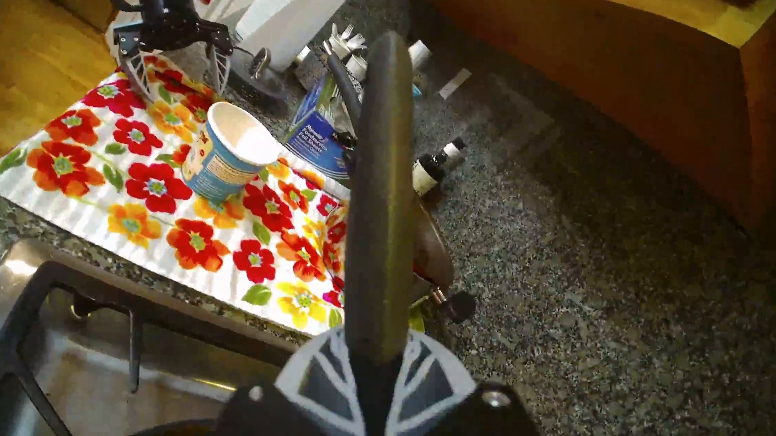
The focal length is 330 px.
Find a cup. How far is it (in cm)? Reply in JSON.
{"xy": [219, 173], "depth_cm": 35.2}
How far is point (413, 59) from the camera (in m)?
0.981
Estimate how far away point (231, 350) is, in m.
0.270
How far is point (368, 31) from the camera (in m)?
1.290
